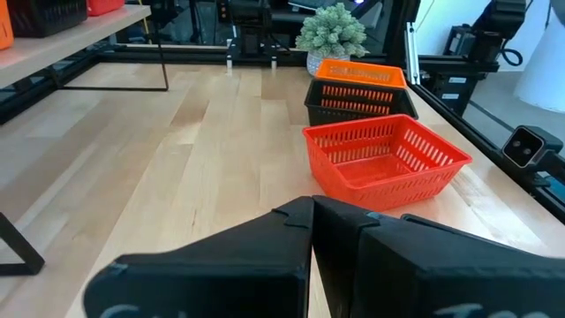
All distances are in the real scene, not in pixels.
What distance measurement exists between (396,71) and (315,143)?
1.035 feet

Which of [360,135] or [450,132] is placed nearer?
[360,135]

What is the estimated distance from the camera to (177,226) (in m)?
0.274

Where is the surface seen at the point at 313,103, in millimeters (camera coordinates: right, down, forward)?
(45, -92, 453)

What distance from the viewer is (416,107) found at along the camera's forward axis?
53.5cm

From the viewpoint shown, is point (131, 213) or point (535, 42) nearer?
point (131, 213)

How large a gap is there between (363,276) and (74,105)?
55.0 centimetres

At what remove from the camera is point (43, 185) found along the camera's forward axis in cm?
30.7

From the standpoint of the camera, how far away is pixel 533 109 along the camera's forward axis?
2496 millimetres

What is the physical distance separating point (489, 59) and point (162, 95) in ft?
2.542

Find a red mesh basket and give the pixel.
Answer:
[383,159]

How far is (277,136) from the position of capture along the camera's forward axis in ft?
1.377

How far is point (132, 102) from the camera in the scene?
1.574ft

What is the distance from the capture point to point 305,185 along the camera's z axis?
0.336 metres

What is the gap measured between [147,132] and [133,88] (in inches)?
6.75

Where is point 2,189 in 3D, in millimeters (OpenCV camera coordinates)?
(-297, 29, 298)

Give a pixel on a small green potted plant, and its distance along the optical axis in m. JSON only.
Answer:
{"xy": [331, 32], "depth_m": 0.552}

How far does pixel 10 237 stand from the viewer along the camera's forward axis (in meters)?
0.201
